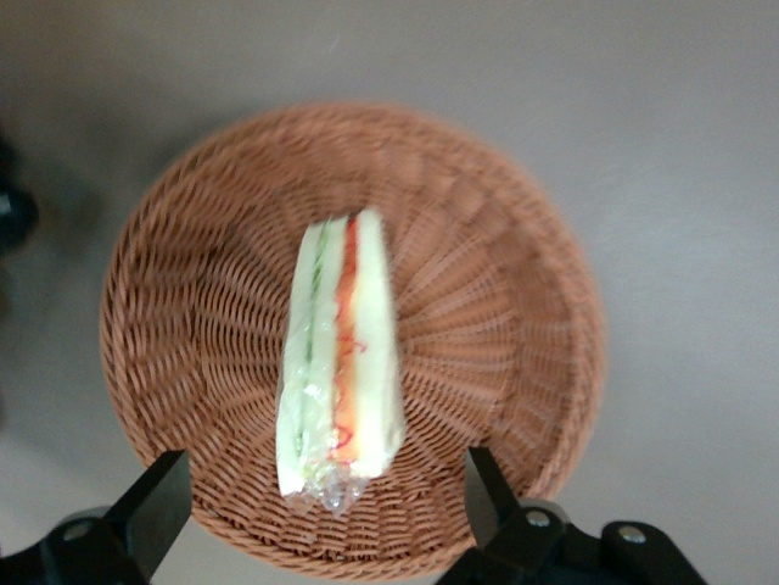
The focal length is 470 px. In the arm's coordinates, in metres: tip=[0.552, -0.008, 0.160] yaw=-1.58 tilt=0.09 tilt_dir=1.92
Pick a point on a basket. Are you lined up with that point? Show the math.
Basket: at (487, 317)
Where the gripper would land: (378, 378)
Offset right in the picture ≈ 0.061 m
Offset up in the picture ≈ 0.013 m
Picture right, in the arm's axes = (cos(yaw), sin(yaw)) = (cos(-1.58), sin(-1.58)) = (-0.009, -1.000)
Picture up, in the arm's axes = (-sin(yaw), cos(yaw)) = (1.000, -0.009)
Move = offset right × picture right + offset up × picture up = 0.061 × (-0.009, -1.000) + 0.013 × (1.000, -0.009) = (0.012, -0.061) m
Goal = tip + move = (0.552, -0.008) + (0.012, -0.061) = (0.564, -0.069) m
Length of the move = √(0.012² + (-0.061)²) = 0.062 m
Lined up (within 0.02 m)? 0.062 ≥ 0.02, so no
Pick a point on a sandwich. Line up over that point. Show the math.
Sandwich: at (341, 354)
Where the gripper would land: (378, 378)
Offset right in the picture ≈ -0.019 m
Offset up in the picture ≈ 0.011 m
Picture right, in the arm's axes = (cos(yaw), sin(yaw)) = (cos(-1.58), sin(-1.58)) = (-0.009, -1.000)
Picture up, in the arm's axes = (-sin(yaw), cos(yaw)) = (1.000, -0.009)
Move = offset right × picture right + offset up × picture up = -0.019 × (-0.009, -1.000) + 0.011 × (1.000, -0.009) = (0.011, 0.019) m
Goal = tip + move = (0.552, -0.008) + (0.011, 0.019) = (0.563, 0.011) m
Length of the move = √(0.011² + 0.019²) = 0.022 m
Lined up before the move (within 0.02 m)? 0.022 ≥ 0.02, so no
